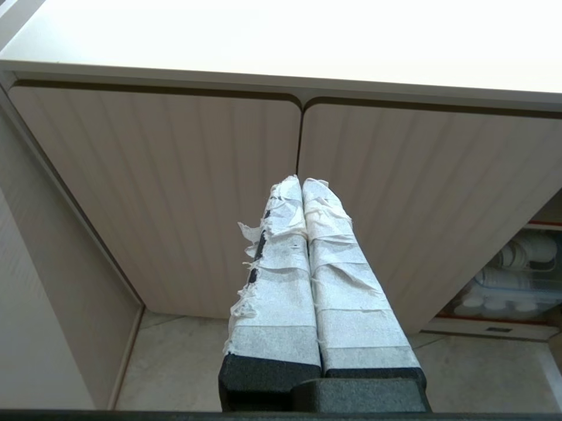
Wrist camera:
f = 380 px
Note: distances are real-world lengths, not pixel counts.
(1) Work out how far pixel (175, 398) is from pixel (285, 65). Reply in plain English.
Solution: The distance separating pixel (175, 398) and pixel (285, 65) is roughly 102.3 cm.
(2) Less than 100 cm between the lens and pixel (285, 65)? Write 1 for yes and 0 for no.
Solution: 1
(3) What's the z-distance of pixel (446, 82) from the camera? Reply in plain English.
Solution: Pixel (446, 82) appears at a camera distance of 47.6 cm.
